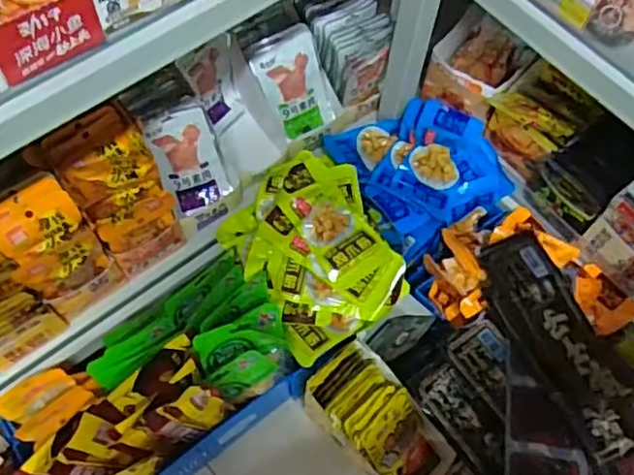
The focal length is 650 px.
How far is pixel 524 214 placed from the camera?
2.524ft

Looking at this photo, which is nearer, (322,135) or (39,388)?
(39,388)

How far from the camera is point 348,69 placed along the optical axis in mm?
705

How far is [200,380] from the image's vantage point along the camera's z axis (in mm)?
668

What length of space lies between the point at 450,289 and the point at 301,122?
0.264m

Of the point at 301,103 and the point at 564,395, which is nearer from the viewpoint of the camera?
the point at 564,395

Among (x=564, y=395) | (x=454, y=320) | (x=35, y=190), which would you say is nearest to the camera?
(x=35, y=190)

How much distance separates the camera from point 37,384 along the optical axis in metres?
0.668

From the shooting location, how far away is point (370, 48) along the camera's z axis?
2.279 feet

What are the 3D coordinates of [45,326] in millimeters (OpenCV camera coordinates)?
(-279, 91, 662)

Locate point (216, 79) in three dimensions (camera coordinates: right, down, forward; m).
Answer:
(-0.116, -0.183, 0.746)

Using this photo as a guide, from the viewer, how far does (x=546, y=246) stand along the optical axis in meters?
0.735

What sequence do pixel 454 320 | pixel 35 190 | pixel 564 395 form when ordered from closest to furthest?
pixel 35 190
pixel 564 395
pixel 454 320

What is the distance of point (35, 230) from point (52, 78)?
21.1cm

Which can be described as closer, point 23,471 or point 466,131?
point 23,471

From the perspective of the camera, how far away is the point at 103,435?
0.619 m

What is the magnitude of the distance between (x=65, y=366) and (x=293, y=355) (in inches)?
9.65

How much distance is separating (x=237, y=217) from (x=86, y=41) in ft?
1.148

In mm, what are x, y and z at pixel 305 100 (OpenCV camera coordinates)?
(-13, -160, 753)

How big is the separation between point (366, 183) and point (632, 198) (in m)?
0.290

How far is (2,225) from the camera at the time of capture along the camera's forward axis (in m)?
0.575

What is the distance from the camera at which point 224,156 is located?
72.4 centimetres

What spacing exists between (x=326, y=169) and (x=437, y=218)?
13.8 cm
